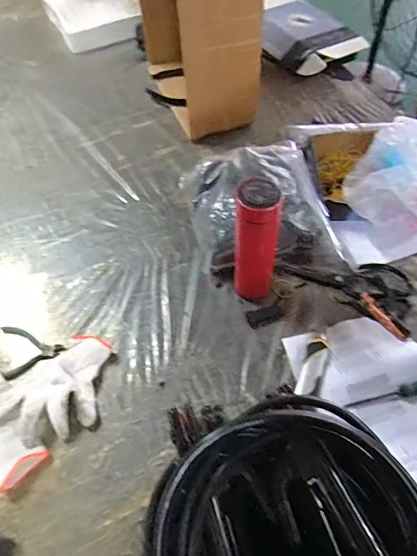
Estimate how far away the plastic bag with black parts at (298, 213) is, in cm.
83.5
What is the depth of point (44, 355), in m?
0.727
